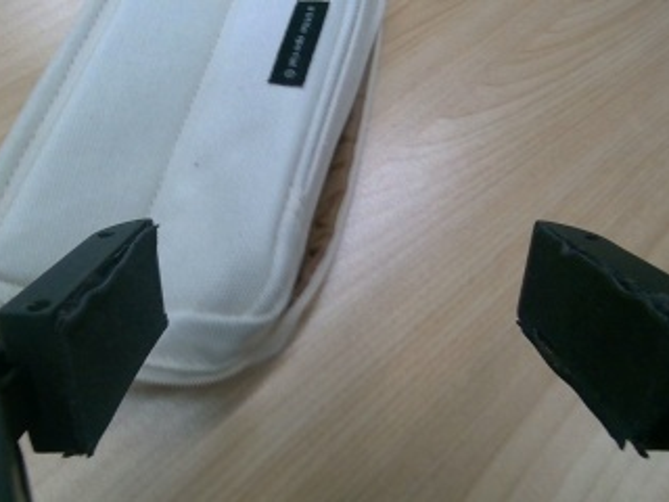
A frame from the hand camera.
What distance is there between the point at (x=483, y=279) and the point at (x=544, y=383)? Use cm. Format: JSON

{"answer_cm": 4.3}

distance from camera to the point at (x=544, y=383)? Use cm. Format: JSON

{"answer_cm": 16.9}

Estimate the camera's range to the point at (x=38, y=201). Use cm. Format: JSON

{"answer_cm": 16.8}

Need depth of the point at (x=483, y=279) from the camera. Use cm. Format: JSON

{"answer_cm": 18.1}

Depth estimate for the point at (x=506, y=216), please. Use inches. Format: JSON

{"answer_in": 7.6}

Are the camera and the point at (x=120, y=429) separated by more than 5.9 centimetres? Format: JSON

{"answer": true}

